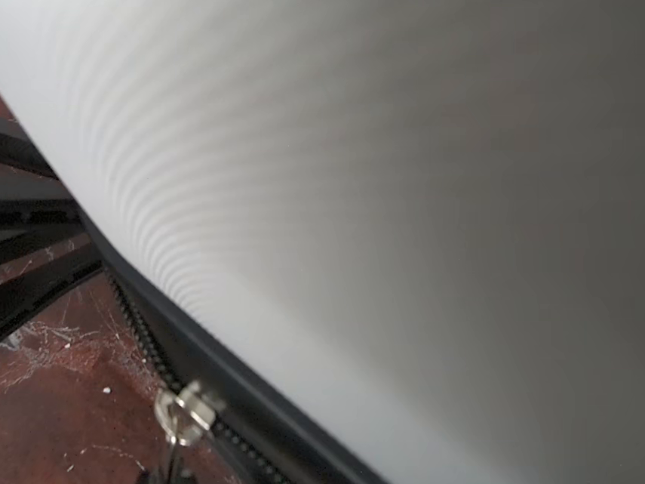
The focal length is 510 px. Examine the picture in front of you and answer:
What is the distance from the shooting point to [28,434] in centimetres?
20.4

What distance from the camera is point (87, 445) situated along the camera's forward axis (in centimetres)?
20.1

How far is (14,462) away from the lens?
19.9cm

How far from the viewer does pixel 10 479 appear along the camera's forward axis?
0.196m

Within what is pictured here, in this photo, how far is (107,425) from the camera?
0.205 metres

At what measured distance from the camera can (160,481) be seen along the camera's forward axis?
8.6 cm

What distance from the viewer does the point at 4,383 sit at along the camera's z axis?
0.215 metres
